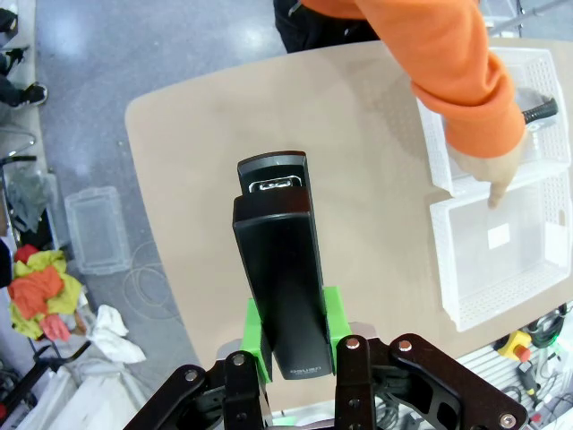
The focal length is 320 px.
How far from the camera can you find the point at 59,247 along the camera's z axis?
1.273 m

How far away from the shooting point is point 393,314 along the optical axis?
20.50 inches

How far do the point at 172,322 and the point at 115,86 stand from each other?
3.696ft

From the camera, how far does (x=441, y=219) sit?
0.442 meters

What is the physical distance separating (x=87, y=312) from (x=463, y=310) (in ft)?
5.072

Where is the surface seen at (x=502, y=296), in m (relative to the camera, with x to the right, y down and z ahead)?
(0.384, 0.137, 0.479)

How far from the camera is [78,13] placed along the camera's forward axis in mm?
1134

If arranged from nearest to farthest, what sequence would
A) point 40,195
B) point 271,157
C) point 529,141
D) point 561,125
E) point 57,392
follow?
point 271,157 → point 561,125 → point 529,141 → point 40,195 → point 57,392

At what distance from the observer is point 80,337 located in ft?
4.471

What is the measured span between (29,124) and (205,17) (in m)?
0.999

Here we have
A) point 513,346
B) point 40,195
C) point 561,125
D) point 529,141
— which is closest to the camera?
point 561,125

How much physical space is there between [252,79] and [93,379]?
183.4 cm

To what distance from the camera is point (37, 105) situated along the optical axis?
3.899 feet

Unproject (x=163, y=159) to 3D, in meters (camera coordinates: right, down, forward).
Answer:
(-0.185, -0.091, 0.457)

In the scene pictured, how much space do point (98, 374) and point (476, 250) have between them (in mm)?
1896

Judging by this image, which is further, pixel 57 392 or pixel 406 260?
pixel 57 392

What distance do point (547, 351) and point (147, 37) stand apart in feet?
6.291

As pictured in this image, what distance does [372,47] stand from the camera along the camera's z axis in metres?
0.441

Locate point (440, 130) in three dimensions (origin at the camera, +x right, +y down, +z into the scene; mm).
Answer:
(209, -122, 400)

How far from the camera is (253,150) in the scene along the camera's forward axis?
46.1cm

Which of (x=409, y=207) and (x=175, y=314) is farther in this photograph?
(x=175, y=314)

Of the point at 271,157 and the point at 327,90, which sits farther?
the point at 327,90

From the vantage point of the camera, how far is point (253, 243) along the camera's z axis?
0.359 feet
